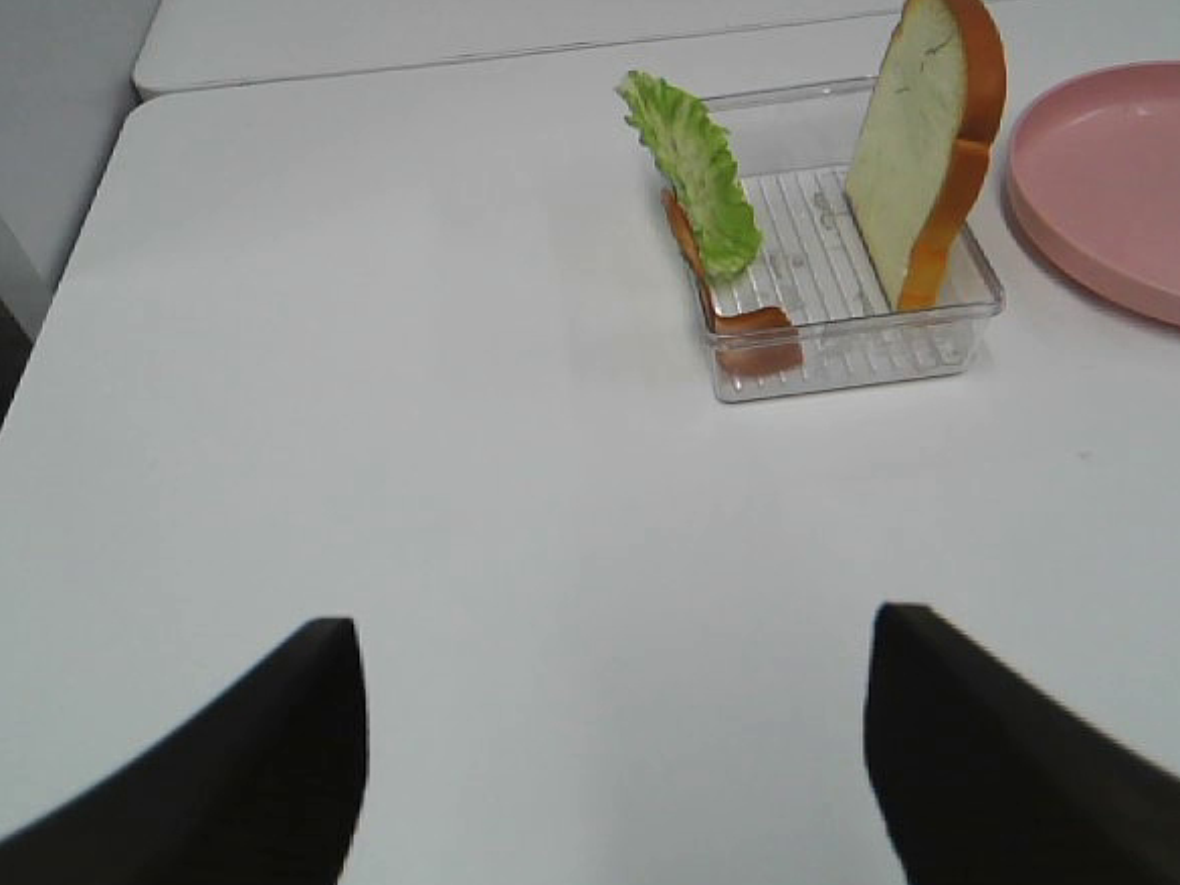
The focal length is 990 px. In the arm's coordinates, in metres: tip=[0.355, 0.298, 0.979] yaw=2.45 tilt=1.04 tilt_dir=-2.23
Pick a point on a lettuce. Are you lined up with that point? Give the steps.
Lettuce: pixel (696, 172)
Spot straight below the gripper: below the image
Offset right in the image ≈ 0.038 m
Offset up in the image ≈ 0.368 m
Image right, in the arm's axes = (cos(yaw), sin(yaw)) = (cos(2.45), sin(2.45)) = (-0.770, 0.638)
Image up, in the arm's axes = (-sin(yaw), cos(yaw)) = (-0.638, -0.770)
Move = offset right * image right + offset up * image up = 0.038 * (-0.770, 0.638) + 0.368 * (-0.638, -0.770) = (-0.264, -0.259) m
Target = tip + move = (0.355, 0.298) + (-0.264, -0.259) = (0.091, 0.039) m
Distance to move = sqrt((-0.264)^2 + (-0.259)^2) = 0.370 m
Lined up (within 0.02 m)? 0.370 >= 0.02, so no
